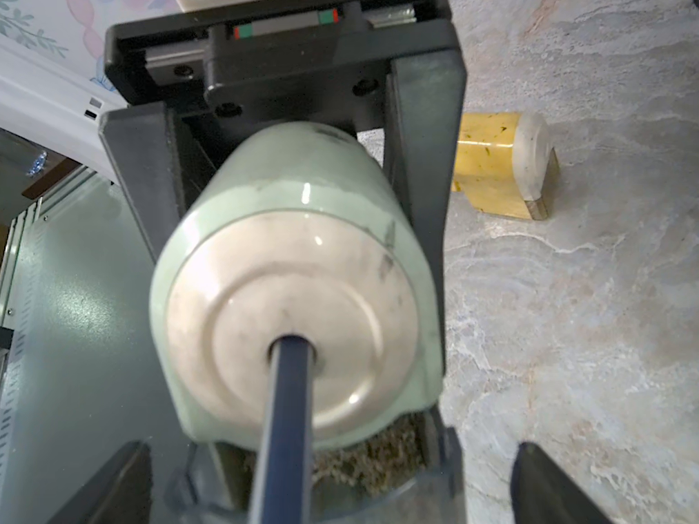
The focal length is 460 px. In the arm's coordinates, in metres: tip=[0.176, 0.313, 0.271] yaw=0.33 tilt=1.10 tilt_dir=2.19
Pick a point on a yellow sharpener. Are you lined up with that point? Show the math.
Yellow sharpener: at (507, 165)
Where the gripper would land if it went straight down: (351, 468)
Gap right in the image ≈ 0.028 m
Gap up in the image ≈ 0.180 m
Image right, in the arm's axes = (cos(yaw), sin(yaw)) = (cos(0.33), sin(0.33)) = (0.946, 0.324)
Image up, in the arm's axes = (-sin(yaw), cos(yaw)) = (-0.324, 0.946)
Move = gap right * image right + gap up * image up = 0.028 * (0.946, 0.324) + 0.180 * (-0.324, 0.946) = (-0.032, 0.179) m
Target = tip + move = (0.176, 0.313) + (-0.032, 0.179) = (0.144, 0.492) m
Distance to move = sqrt((-0.032)^2 + 0.179^2) = 0.182 m
Lined up (within 0.02 m)? 0.182 >= 0.02, so no
